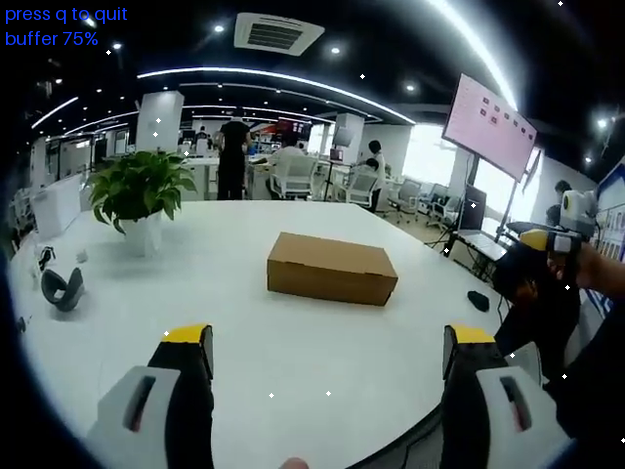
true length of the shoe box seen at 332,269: 11.3 in
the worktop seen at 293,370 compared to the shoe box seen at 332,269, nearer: The worktop
